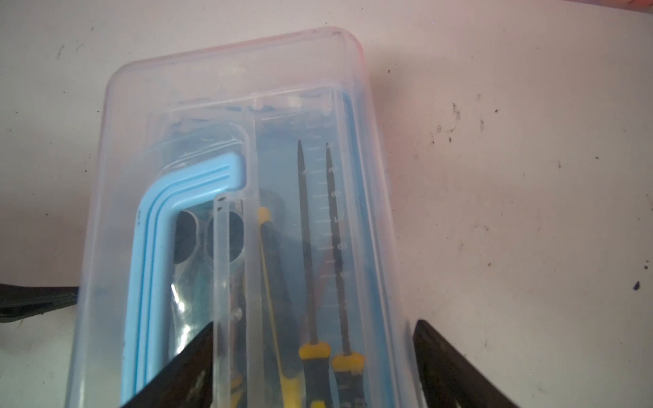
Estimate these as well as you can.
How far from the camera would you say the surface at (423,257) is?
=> About 20.5 centimetres.
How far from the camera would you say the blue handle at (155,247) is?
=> About 10.3 centimetres.
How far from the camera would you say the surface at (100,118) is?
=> About 27.5 centimetres.
